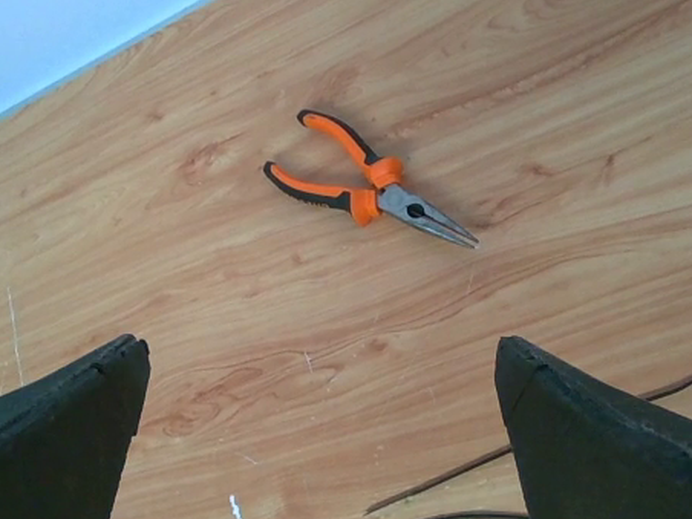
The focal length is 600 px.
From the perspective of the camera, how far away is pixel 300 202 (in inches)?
16.28

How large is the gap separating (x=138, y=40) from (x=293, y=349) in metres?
0.334

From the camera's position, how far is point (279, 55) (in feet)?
1.516

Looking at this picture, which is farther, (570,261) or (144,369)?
(570,261)

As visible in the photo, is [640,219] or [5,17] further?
[5,17]

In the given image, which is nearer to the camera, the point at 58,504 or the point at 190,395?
the point at 58,504

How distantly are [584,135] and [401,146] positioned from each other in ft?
0.366

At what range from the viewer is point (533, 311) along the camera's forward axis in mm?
335

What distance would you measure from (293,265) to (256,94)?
148 mm

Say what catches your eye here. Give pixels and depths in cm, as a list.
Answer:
- pliers (366, 193): 37.3 cm

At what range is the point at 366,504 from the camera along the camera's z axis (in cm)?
33.6

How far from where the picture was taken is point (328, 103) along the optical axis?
43.1 centimetres

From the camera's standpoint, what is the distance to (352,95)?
425mm

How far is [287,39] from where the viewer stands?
46.5 cm

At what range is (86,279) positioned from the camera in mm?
466

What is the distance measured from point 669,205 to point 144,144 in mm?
383

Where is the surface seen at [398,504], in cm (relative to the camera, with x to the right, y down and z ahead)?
(2.9, 13.6, 32.9)

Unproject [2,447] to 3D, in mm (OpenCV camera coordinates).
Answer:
(-49, 27, 82)
